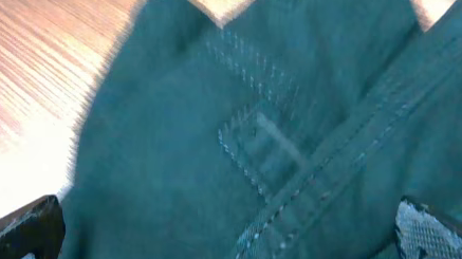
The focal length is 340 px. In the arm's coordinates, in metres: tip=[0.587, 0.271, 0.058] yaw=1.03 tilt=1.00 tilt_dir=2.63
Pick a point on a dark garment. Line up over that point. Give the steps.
Dark garment: at (314, 69)
Where the gripper would land: (235, 245)
Gap right in the image ≈ 0.031 m
Gap up in the image ≈ 0.053 m
Image right, in the arm's axes = (cos(yaw), sin(yaw)) = (cos(1.03), sin(1.03)) = (0.515, 0.857)
Image up, in the arm's axes = (-sin(yaw), cos(yaw)) = (-0.857, 0.515)
Move = gap right * image right + gap up * image up = 0.031 * (0.515, 0.857) + 0.053 * (-0.857, 0.515) = (-0.029, 0.054) m
New position = tip + move = (0.587, 0.271) + (-0.029, 0.054) = (0.558, 0.325) m
Distance to move = sqrt((-0.029)^2 + 0.054^2) = 0.061 m
Lined up before the move (within 0.02 m)? 0.061 >= 0.02, so no
